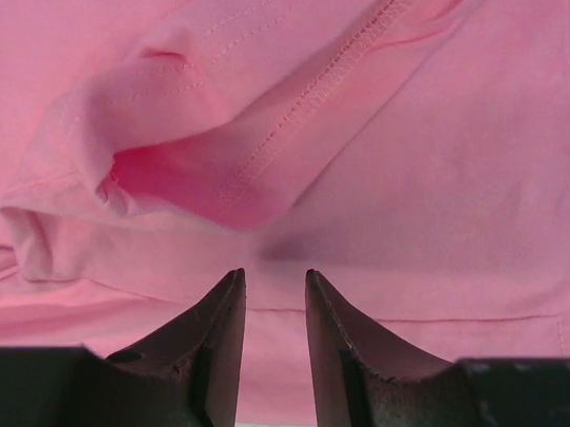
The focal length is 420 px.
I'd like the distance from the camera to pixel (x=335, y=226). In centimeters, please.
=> About 15.9 cm
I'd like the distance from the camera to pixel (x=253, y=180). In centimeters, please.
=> About 14.5 cm
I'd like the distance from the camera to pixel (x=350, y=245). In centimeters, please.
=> About 16.3 cm
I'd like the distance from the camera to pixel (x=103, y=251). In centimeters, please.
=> About 16.0 cm
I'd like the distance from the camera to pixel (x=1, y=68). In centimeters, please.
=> About 13.9 cm
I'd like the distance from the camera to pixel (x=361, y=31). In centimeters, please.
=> About 12.5 cm
